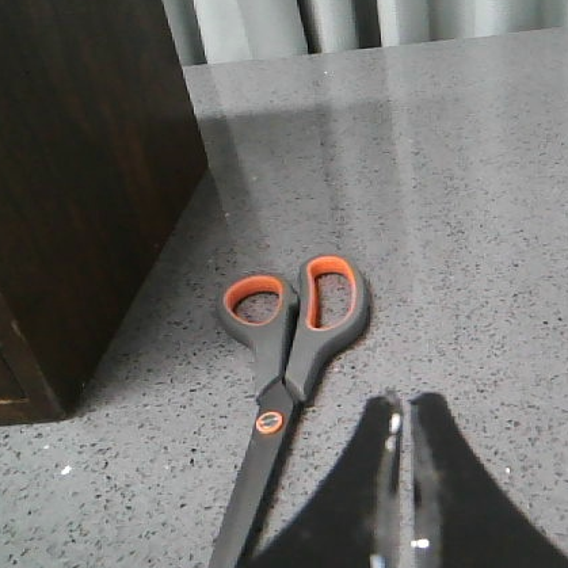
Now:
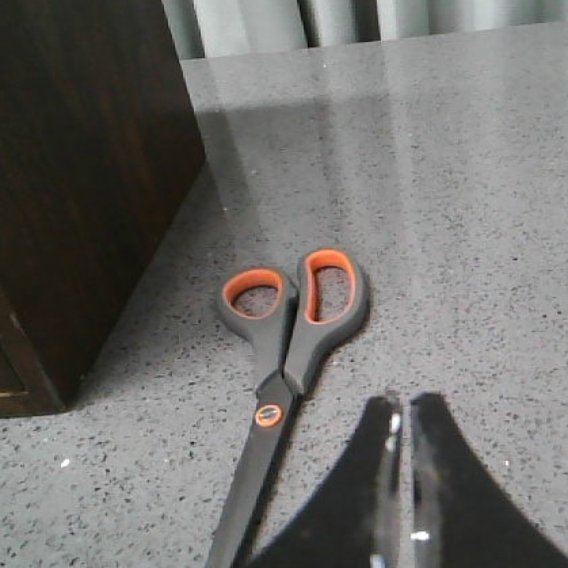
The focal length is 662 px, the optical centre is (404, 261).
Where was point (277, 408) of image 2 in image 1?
[278, 415]
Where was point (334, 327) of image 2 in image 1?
[335, 333]
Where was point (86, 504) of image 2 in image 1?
[87, 512]
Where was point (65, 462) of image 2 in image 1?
[66, 470]
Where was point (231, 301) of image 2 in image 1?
[232, 308]
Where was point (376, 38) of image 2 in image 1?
[377, 44]
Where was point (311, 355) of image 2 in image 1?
[311, 362]
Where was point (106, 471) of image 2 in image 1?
[107, 478]
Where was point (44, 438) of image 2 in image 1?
[45, 445]
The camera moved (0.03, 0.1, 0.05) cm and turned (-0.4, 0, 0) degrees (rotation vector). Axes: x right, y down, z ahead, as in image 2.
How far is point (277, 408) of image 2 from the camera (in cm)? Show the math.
In image 1: (278, 415)
Lens distortion: small
With the camera's turn undone = (278, 415) rotated by (0.4, 0, 0) degrees = (278, 410)
Disparity in y = 410 − 408 = 2 px, too small to triangulate
Estimated depth ≈ 27.5 cm
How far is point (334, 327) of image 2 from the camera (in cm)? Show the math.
In image 1: (335, 333)
Lens distortion: small
With the camera's turn undone = (335, 333) rotated by (0.4, 0, 0) degrees = (335, 328)
Disparity in x = 335 − 334 = 1 px, too small to triangulate
Estimated depth ≈ 31.2 cm
